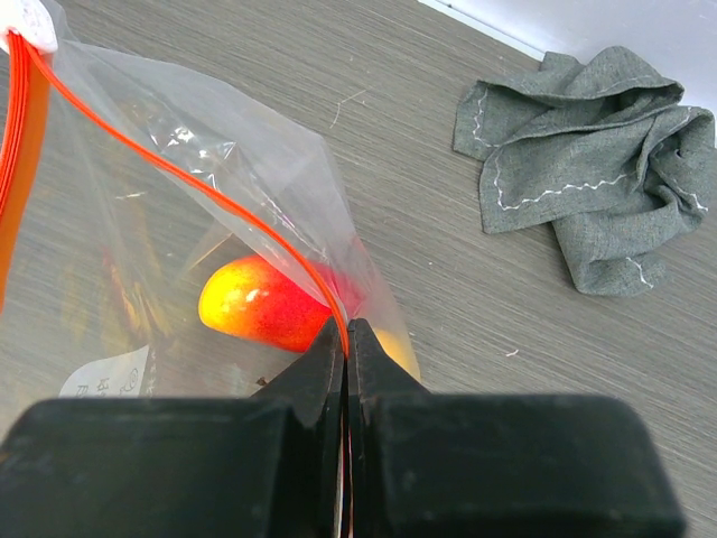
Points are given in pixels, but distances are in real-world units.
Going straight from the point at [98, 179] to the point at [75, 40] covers 14 centimetres.
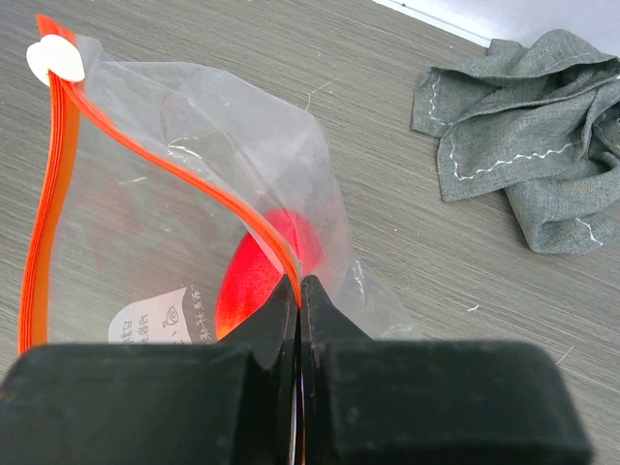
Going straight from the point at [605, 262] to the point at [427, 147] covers 21 centimetres.
